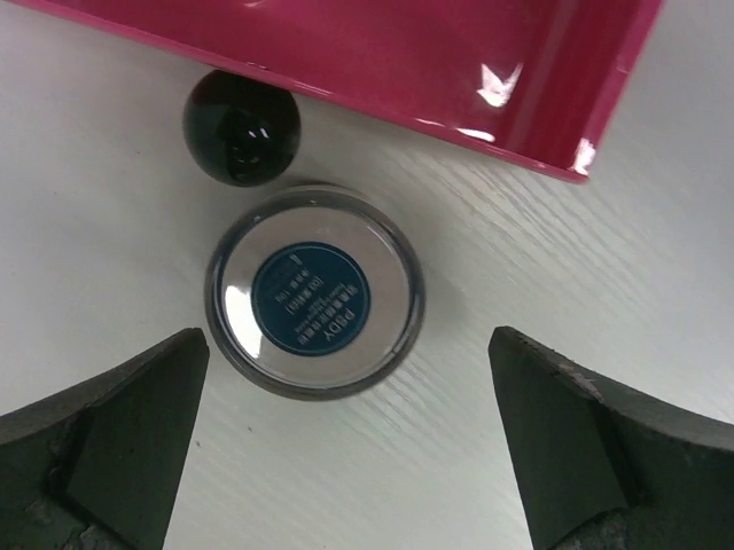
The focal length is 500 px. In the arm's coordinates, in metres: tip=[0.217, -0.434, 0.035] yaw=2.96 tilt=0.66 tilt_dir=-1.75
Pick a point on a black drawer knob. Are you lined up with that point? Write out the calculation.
Black drawer knob: pixel (241, 128)
Where the gripper would land if lowered straight down: (347, 338)
Error right in the picture ≈ -0.024 m
Error up in the picture ≈ 0.060 m
Picture right, in the arm's axes = (cos(yaw), sin(yaw)) = (cos(2.96), sin(2.96)) = (-0.984, 0.181)
Picture up, in the arm's axes = (-sin(yaw), cos(yaw)) = (-0.181, -0.984)
Move = error right * picture right + error up * picture up = -0.024 * (-0.984, 0.181) + 0.060 * (-0.181, -0.984) = (0.013, -0.063) m
New position = tip + move = (0.217, -0.434) + (0.013, -0.063) = (0.230, -0.497) m
Length of the move = sqrt(0.013^2 + (-0.063)^2) = 0.064 m
Lined up (within 0.02 m)? 0.064 >= 0.02, so no
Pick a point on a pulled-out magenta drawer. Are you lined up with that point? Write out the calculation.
Pulled-out magenta drawer: pixel (399, 57)
Where the gripper would land if lowered straight down: (347, 338)
Error right in the picture ≈ 0.016 m
Error up in the picture ≈ 0.081 m
Picture right, in the arm's axes = (cos(yaw), sin(yaw)) = (cos(2.96), sin(2.96)) = (-0.984, 0.181)
Picture up, in the arm's axes = (-sin(yaw), cos(yaw)) = (-0.181, -0.984)
Move = error right * picture right + error up * picture up = 0.016 * (-0.984, 0.181) + 0.081 * (-0.181, -0.984) = (-0.030, -0.077) m
New position = tip + move = (0.217, -0.434) + (-0.030, -0.077) = (0.187, -0.511) m
Length of the move = sqrt((-0.030)^2 + (-0.077)^2) = 0.083 m
Lined up (within 0.02 m)? 0.083 >= 0.02, so no
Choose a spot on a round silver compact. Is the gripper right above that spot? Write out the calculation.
Round silver compact: pixel (315, 292)
Where the gripper would land if lowered straight down: (347, 338)
Error right in the picture ≈ -0.009 m
Error up in the picture ≈ 0.016 m
Picture right, in the arm's axes = (cos(yaw), sin(yaw)) = (cos(2.96), sin(2.96)) = (-0.984, 0.181)
Picture up, in the arm's axes = (-sin(yaw), cos(yaw)) = (-0.181, -0.984)
Move = error right * picture right + error up * picture up = -0.009 * (-0.984, 0.181) + 0.016 * (-0.181, -0.984) = (0.006, -0.017) m
New position = tip + move = (0.217, -0.434) + (0.006, -0.017) = (0.223, -0.451) m
Length of the move = sqrt(0.006^2 + (-0.017)^2) = 0.018 m
Lined up (within 0.02 m)? 0.018 < 0.02, so yes
